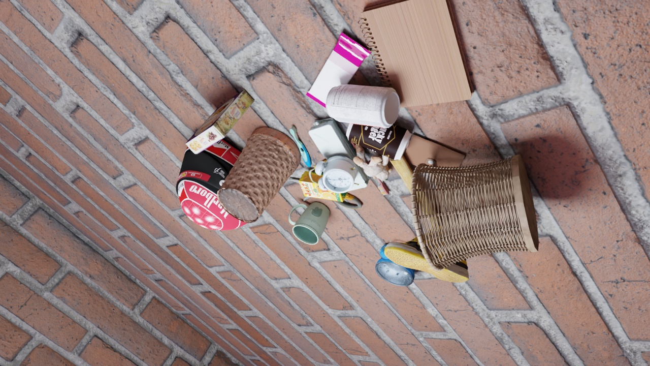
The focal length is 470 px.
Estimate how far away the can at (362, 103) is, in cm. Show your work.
Edge pixels: (326, 99), (399, 109)
Physical size ≈ 14.8 cm
Size in pixels = √((399 − 326)² + (109 − 99)²) = 74 px
Distance = focal length × physical size ÷ size in pixels = 470 × 14.8 ÷ 74 = 94.0 cm
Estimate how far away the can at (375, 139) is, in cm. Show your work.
Edge pixels: (349, 124), (407, 146)
Physical size ≈ 13.5 cm
Size in pixels = √((407 − 349)² + (146 − 124)²) = 62 px
Distance = focal length × physical size ÷ size in pixels = 470 × 13.5 ÷ 62 = 102.3 cm
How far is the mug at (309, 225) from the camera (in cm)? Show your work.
Edge pixels: (314, 202), (313, 244)
Physical size ≈ 12.4 cm
Size in pixels = √((314 − 313)² + (244 − 202)²) = 42 px
Distance = focal length × physical size ÷ size in pixels = 470 × 12.4 ÷ 42 = 138.8 cm
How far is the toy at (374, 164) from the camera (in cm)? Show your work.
Edge pixels: (353, 158), (389, 173)
Physical size ≈ 9.0 cm
Size in pixels = √((389 − 353)² + (173 − 158)²) = 39 px
Distance = focal length × physical size ÷ size in pixels = 470 × 9.0 ÷ 39 = 108.5 cm
